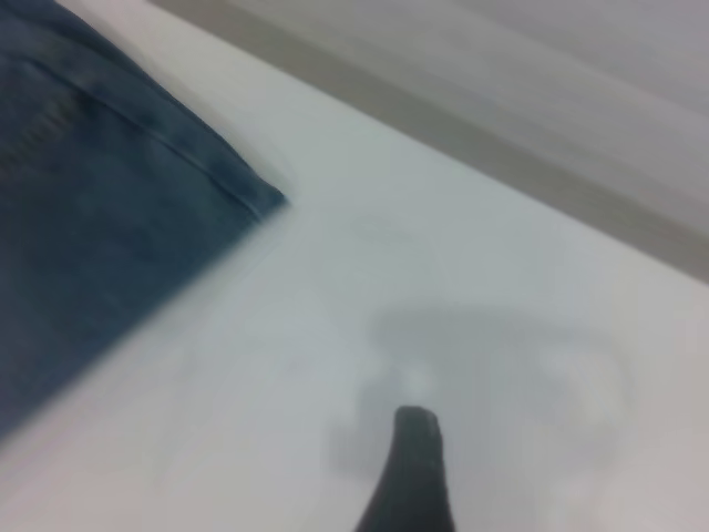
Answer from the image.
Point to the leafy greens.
leafy greens not visible
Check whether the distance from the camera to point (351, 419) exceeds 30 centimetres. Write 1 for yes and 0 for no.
1
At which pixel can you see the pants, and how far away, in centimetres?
(111, 221), 41 centimetres
